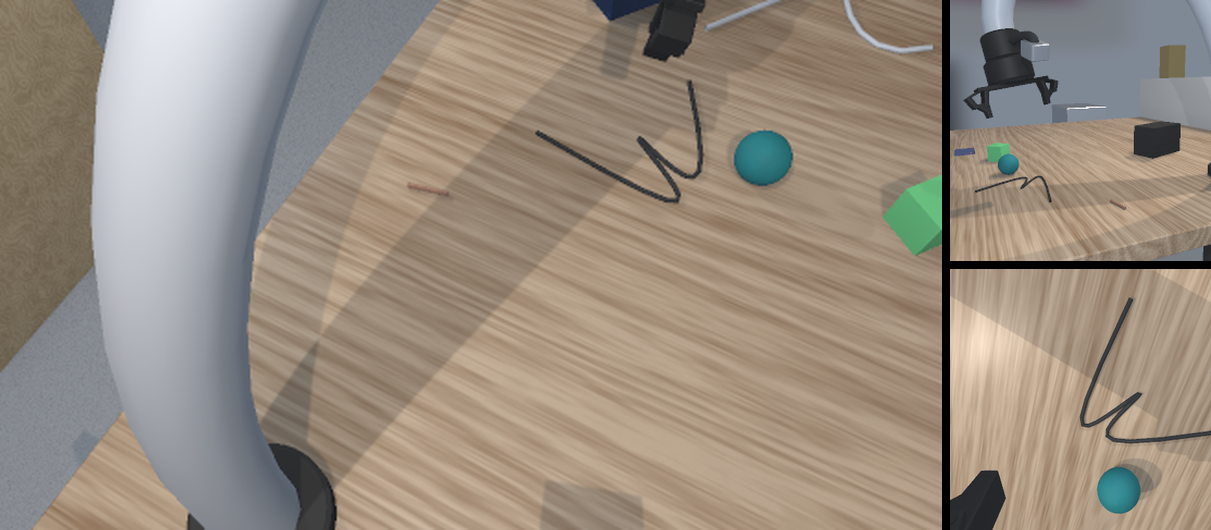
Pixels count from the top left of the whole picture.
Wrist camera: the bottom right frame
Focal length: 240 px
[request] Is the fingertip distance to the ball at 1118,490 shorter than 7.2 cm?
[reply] No
